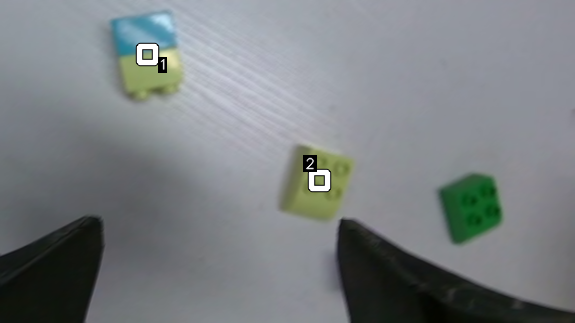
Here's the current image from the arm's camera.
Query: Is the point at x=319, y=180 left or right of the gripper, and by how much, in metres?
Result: right by 0.060
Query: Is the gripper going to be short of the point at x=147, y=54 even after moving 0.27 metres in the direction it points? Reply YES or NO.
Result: NO
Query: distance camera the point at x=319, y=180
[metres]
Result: 0.272
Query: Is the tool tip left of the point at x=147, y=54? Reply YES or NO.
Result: NO
